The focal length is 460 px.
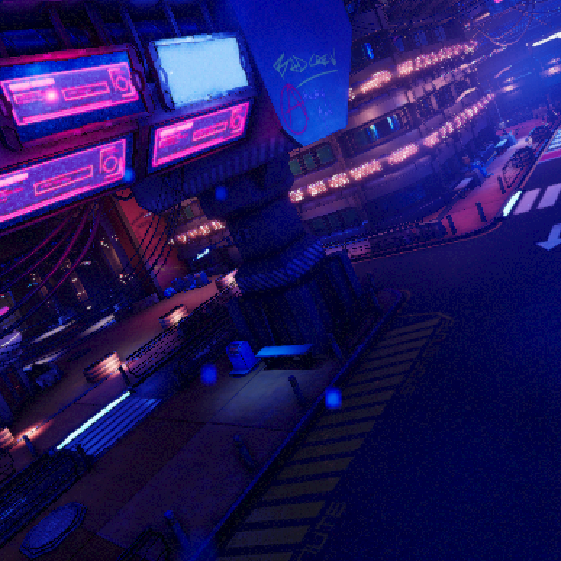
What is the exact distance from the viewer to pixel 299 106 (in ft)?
49.9

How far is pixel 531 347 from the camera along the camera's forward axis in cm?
1398

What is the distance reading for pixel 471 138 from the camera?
3889cm

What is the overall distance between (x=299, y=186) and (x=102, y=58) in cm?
2492

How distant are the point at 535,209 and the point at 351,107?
12.1 m

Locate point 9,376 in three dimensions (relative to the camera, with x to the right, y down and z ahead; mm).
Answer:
(-17046, 6017, 27120)

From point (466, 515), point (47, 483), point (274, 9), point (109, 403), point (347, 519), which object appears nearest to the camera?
point (466, 515)

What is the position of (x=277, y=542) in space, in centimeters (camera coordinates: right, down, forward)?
(-13, 578, 1045)

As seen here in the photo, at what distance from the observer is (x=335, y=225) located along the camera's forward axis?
113 feet

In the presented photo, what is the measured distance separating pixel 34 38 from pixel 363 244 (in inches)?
974

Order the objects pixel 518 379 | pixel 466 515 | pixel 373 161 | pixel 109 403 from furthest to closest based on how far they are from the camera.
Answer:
pixel 373 161 > pixel 109 403 > pixel 518 379 > pixel 466 515

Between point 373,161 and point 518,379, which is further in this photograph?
point 373,161

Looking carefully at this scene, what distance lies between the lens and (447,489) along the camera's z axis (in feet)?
33.8

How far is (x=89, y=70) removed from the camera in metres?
9.14

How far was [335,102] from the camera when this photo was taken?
1703 cm

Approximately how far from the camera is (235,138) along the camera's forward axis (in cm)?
1451

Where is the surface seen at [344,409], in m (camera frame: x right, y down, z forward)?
(1.81, 3.86, 14.43)

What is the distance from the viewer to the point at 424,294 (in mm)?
20208

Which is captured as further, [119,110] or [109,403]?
[109,403]

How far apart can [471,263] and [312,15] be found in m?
12.2

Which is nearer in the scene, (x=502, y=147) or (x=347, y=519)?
(x=347, y=519)

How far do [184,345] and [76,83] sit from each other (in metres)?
18.9

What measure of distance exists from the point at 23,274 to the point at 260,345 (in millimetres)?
12063
